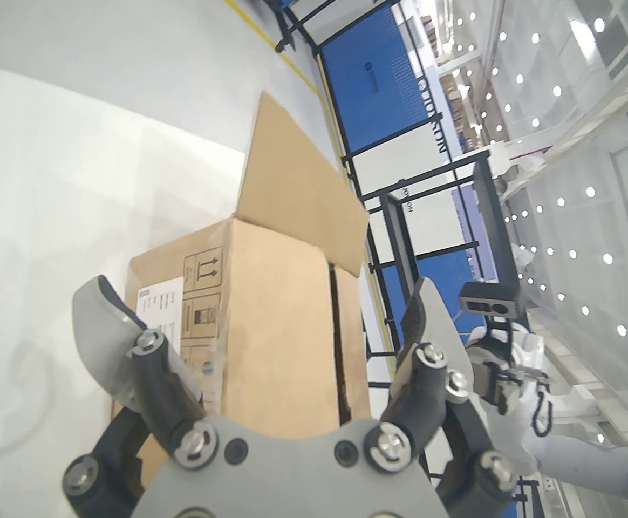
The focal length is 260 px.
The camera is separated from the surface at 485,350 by 0.355 m.
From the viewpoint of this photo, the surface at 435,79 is 3.134 m away.
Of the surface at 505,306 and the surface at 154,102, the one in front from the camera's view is the surface at 505,306.
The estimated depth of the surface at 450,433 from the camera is 0.078 m.
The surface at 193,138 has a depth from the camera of 0.396 m.
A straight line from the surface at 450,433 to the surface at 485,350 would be 0.343 m long.
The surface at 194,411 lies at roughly 0.064 m from the camera.
